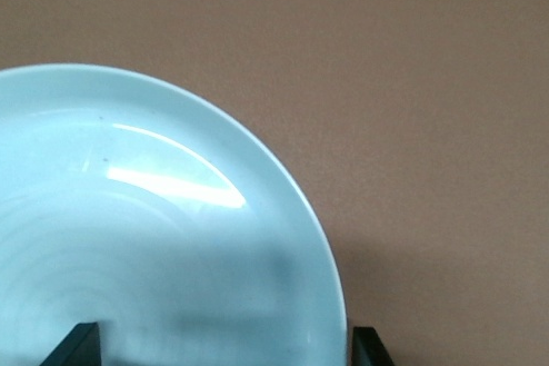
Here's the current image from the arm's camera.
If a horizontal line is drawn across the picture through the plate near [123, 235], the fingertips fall below it.
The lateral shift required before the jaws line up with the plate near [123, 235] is 38mm to the left.
